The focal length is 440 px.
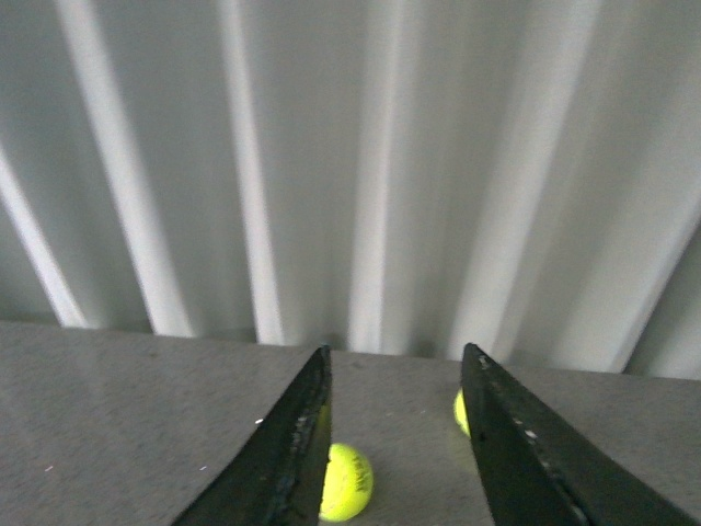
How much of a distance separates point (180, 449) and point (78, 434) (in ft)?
0.397

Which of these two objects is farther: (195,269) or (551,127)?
(195,269)

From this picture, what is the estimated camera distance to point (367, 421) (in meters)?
0.525

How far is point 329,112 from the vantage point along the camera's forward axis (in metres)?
0.459

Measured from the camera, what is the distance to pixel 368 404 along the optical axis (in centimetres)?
54.8

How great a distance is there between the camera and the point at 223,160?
0.502m

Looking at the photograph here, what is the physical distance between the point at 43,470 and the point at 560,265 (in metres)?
0.624

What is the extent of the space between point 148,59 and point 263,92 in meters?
0.123

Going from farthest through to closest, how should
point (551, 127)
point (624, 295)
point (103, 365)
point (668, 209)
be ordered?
point (103, 365) > point (624, 295) > point (668, 209) > point (551, 127)

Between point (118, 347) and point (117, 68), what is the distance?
0.373 metres

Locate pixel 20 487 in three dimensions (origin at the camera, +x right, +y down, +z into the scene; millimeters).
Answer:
(-329, 217, 434)

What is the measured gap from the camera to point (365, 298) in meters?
0.575

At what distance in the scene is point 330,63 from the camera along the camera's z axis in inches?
17.01

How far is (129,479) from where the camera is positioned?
0.445m

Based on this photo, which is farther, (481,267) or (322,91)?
(481,267)

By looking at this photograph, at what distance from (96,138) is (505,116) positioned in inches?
17.59

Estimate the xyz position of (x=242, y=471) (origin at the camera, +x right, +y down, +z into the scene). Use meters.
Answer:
(-0.016, 0.030, 0.064)

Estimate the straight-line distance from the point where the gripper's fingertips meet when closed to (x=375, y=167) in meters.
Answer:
0.395

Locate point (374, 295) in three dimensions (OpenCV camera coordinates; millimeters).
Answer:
(31, 33, 566)

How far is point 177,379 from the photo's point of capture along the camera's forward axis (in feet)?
1.865

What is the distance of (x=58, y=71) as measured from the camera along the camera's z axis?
0.465m

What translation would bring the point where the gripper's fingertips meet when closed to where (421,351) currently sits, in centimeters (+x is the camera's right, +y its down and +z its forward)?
(9.5, 9.8, 53.8)

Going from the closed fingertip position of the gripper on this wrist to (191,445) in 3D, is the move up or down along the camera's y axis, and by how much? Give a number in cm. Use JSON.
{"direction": "down", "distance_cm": 17.4}

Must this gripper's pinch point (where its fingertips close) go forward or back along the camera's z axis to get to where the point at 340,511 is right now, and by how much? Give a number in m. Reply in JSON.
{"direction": "forward", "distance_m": 0.286}

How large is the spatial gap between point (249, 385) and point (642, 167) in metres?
0.521

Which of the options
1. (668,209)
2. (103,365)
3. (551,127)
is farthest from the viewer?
(103,365)

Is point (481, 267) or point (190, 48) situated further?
point (481, 267)
